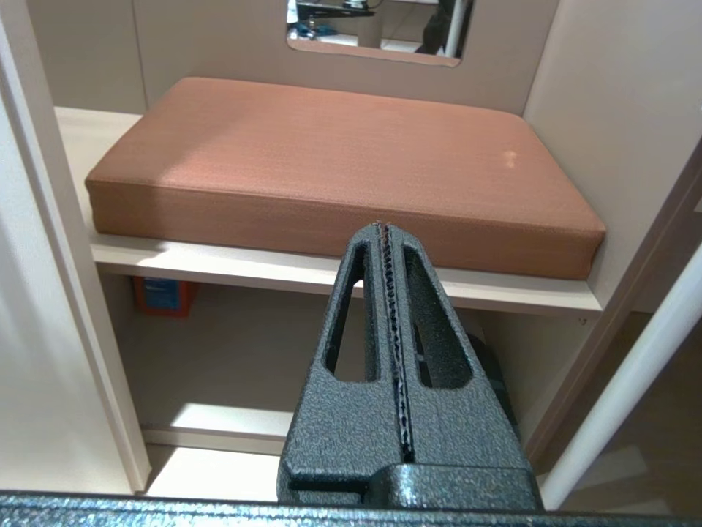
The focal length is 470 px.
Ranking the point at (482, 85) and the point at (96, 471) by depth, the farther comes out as the point at (482, 85).
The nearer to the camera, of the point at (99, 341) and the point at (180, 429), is the point at (99, 341).
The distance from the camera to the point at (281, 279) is 601 millimetres.
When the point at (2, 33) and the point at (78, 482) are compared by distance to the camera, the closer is the point at (2, 33).
